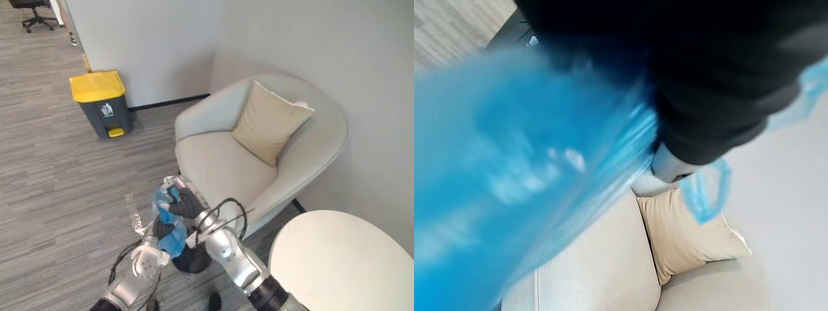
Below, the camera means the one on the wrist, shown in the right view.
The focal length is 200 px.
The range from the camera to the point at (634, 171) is 0.100 metres.
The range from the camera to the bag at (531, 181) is 0.094 metres.
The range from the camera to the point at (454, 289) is 0.083 metres.
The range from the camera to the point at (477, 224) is 0.092 metres.
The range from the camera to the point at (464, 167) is 0.092 metres.
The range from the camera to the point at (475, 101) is 0.093 metres.
